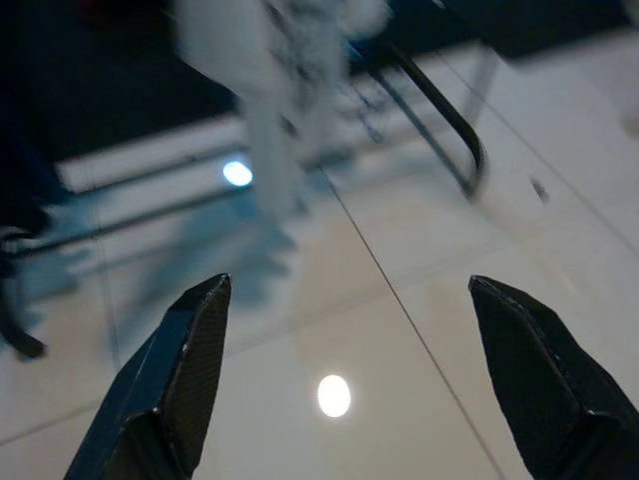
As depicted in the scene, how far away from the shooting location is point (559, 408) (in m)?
0.07

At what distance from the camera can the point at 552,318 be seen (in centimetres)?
8.6

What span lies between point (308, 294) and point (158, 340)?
0.75 m

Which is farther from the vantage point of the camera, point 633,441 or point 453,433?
point 453,433

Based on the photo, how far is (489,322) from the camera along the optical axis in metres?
0.10

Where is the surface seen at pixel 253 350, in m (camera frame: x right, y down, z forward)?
(-0.127, 0.220, 0.762)

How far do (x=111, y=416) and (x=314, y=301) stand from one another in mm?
758

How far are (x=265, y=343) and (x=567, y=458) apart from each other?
734 millimetres

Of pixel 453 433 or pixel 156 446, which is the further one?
pixel 453 433

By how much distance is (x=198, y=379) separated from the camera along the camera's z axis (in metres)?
0.08

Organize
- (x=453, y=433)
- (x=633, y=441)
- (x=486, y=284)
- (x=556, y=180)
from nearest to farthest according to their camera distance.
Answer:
(x=633, y=441) < (x=486, y=284) < (x=453, y=433) < (x=556, y=180)

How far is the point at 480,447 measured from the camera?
69.3cm

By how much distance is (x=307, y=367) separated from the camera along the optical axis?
0.75 metres

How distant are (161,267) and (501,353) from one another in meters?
0.84

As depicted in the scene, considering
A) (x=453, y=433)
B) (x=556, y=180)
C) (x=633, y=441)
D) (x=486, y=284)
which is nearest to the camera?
(x=633, y=441)

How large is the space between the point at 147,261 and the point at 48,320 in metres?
0.22

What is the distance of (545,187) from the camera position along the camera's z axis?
990mm

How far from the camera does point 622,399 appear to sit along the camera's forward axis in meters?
0.07

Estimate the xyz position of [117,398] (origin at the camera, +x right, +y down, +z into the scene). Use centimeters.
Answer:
(-3.5, 2.8, 6.9)

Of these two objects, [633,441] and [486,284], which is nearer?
[633,441]

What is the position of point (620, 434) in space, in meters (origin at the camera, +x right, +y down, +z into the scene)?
(0.050, 0.033, 0.066)

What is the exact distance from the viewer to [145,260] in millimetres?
855

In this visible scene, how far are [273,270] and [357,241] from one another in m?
0.20
